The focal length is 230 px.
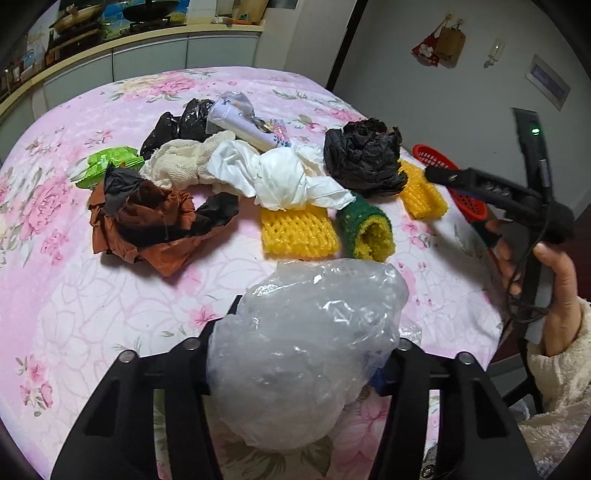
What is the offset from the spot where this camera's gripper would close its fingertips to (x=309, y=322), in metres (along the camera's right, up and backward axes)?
(0.006, 0.007, 0.052)

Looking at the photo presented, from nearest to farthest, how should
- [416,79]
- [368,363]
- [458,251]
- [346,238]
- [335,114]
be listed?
[368,363] < [346,238] < [458,251] < [335,114] < [416,79]

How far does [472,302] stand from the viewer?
168 mm

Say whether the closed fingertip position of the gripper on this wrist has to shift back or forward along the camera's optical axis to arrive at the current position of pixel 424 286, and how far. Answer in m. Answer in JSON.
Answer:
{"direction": "forward", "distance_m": 0.032}

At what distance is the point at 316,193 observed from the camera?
0.14m

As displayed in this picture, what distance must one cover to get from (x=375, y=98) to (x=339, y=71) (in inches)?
20.90

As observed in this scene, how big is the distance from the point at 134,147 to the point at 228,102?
0.12 m

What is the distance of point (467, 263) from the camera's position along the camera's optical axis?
0.650ft

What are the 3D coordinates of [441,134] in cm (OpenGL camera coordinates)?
(128.7, 96.5, -151.3)

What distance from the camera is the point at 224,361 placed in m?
0.07

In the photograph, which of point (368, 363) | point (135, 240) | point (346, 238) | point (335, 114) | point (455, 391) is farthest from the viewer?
point (335, 114)

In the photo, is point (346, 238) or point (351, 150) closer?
point (346, 238)

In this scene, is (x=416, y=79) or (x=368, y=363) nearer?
(x=368, y=363)

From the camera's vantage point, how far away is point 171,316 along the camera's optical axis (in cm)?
10.9

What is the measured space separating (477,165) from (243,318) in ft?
7.00

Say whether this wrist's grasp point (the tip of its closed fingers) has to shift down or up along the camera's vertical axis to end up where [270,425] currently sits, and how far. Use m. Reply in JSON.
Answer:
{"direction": "down", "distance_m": 0.028}

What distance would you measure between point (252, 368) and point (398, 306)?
0.206 feet

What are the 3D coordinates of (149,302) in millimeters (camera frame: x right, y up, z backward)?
(-83, -33, -108)

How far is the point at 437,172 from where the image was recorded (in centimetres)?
17.7

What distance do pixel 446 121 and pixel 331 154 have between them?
2024mm

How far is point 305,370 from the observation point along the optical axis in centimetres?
6.5

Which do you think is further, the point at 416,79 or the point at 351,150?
the point at 416,79

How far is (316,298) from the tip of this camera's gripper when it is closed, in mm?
46

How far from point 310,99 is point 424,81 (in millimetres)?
1926

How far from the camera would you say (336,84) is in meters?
2.08

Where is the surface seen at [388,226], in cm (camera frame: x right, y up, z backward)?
(5.6, 1.1, -12.9)

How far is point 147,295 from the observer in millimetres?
110
